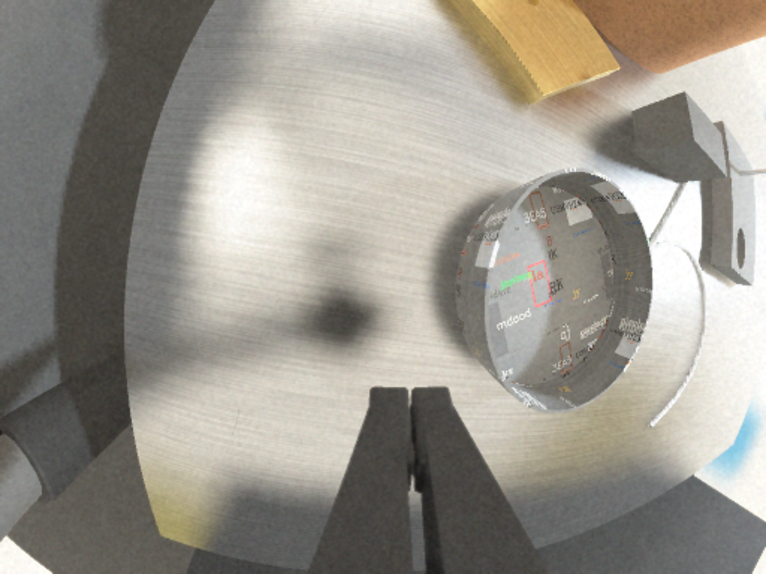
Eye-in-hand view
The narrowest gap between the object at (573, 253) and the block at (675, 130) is 8.0 cm.
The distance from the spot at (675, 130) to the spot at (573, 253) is 12.8 cm.
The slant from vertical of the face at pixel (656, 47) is 1 deg.
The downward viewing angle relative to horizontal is 79 deg.
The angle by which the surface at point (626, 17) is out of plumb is 1 deg.
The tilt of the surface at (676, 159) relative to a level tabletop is 90 deg.
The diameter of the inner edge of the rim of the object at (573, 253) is 11.8 cm.
